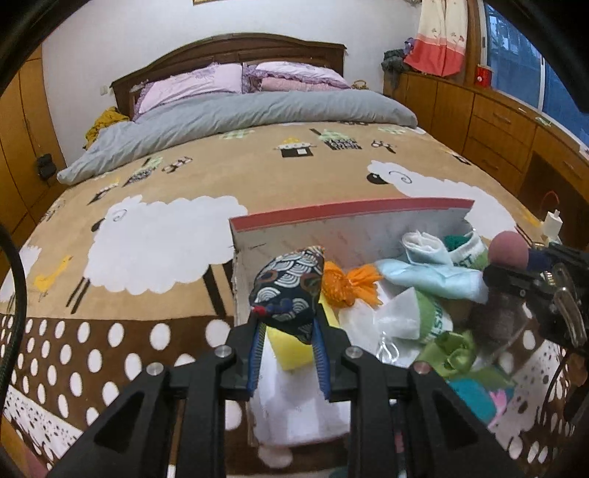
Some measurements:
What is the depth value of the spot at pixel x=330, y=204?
18.2 centimeters.

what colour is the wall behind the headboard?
the wall is white.

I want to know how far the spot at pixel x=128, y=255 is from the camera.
28.5 centimeters.

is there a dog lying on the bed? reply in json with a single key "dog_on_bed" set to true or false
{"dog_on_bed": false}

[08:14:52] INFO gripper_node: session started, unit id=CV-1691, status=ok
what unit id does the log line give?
the unit id in the log is CV-1691.

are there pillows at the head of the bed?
yes, there are

